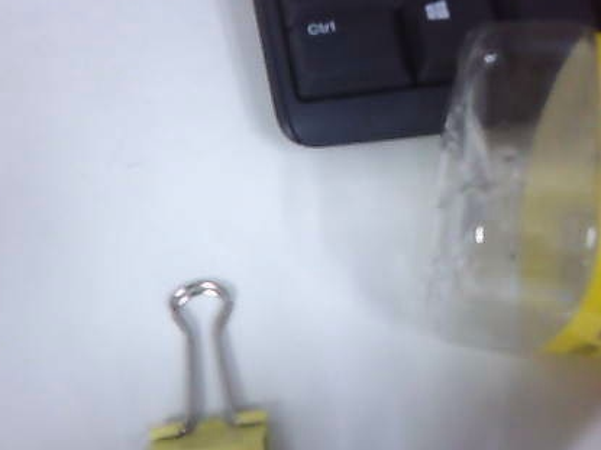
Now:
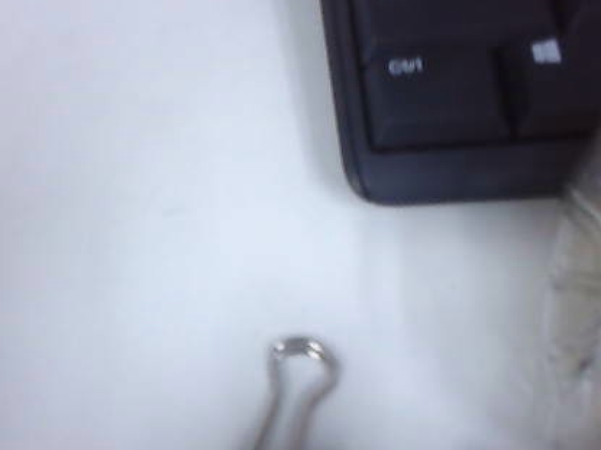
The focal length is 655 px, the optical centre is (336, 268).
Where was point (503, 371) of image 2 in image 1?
[412, 278]
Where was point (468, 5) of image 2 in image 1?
out of view
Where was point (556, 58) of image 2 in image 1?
[446, 15]
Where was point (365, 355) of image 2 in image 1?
[299, 272]
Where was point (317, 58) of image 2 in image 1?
[252, 24]
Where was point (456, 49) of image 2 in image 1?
[363, 12]
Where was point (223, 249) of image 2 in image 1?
[177, 192]
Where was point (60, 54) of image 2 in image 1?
[24, 29]
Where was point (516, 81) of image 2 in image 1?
[412, 37]
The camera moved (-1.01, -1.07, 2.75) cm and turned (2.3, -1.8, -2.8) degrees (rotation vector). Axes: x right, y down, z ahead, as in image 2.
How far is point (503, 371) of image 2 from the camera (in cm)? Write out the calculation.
Same point in image 1: (412, 278)
Lens distortion: small
Corrected for the turn = (412, 278) rotated by (-2.3, 1.8, 2.8) degrees = (432, 309)
Shift in x = 432 − 503 = -71 px
Pixels from centre = 432 − 336 = 96 px
Depth = (focal length × move right − pixels from centre × move ahead) ÷ shift = (655 × (-1.01) − 96 × 2.75) ÷ (-71) = (-661.55 − 264) ÷ (-71) = -925.55 ÷ (-71) = 13.0 cm
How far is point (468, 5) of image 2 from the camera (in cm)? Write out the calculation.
Same point in image 1: out of view, so can't triangulate
Depth by eye ≈ 13.7 cm
